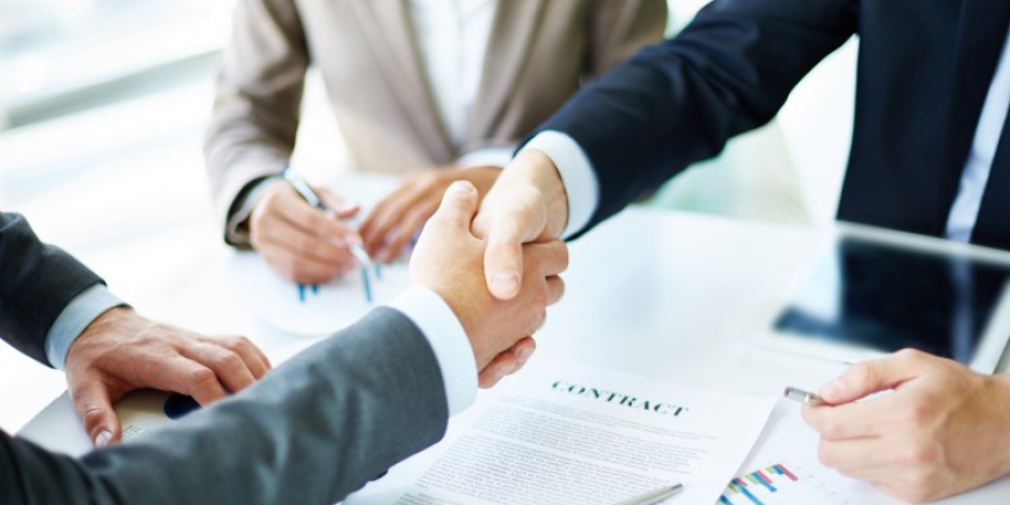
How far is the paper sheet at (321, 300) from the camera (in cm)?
120.8
